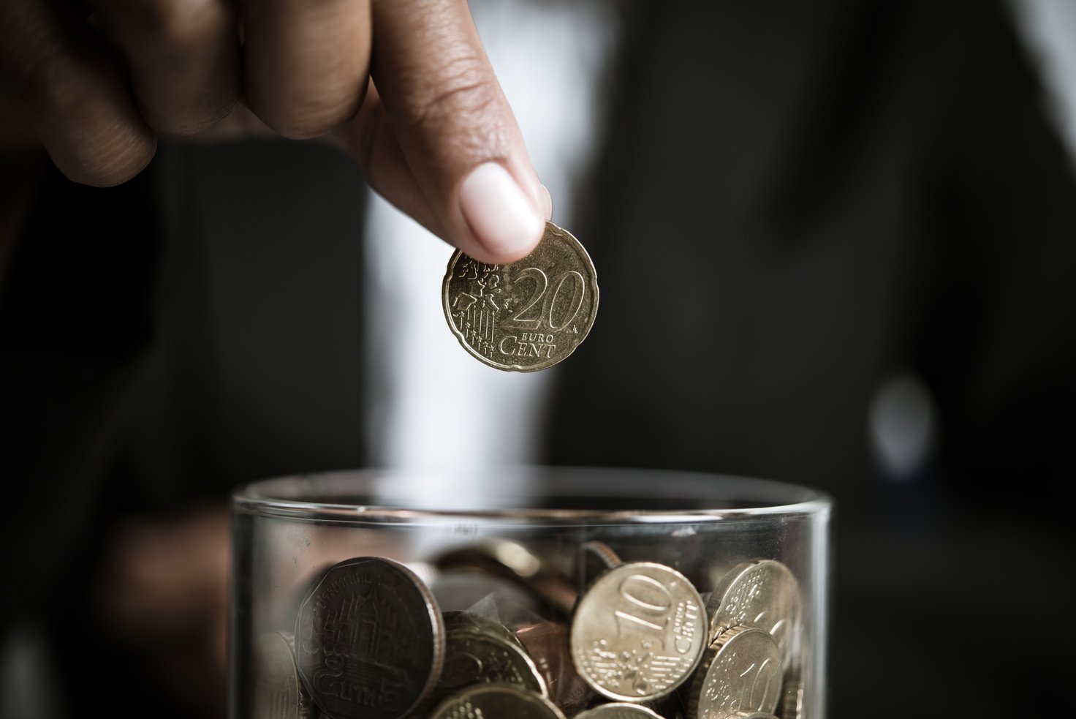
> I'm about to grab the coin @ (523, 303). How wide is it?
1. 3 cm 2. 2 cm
2
